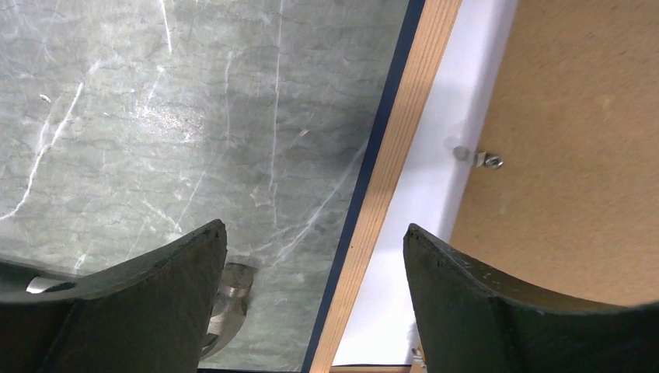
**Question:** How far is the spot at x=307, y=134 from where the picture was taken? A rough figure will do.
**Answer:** Approximately 172 mm.

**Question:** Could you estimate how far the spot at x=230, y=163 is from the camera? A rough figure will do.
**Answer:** Approximately 174 mm.

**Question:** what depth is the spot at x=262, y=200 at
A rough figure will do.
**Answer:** Approximately 188 mm.

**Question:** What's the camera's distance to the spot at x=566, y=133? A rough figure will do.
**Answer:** Approximately 173 mm.

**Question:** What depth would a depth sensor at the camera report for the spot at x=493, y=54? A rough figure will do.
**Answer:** Approximately 163 mm.

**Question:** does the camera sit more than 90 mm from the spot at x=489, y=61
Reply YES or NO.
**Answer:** YES.

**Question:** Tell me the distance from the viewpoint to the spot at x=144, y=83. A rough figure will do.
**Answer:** Approximately 149 mm.

